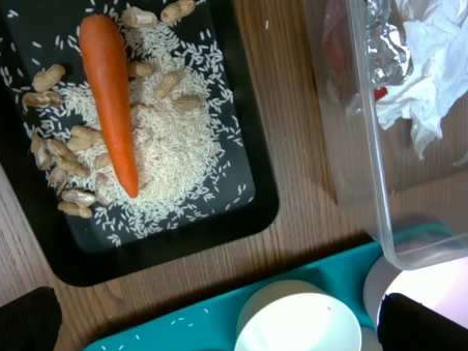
the black tray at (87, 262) camera depth ... 29.0 centimetres
the carrot from fingertips, gripper axes ... 8.1 centimetres left, 6.2 centimetres up, 17.7 centimetres forward
the black tray lateral position vs fingertips ... 11.5 centimetres left
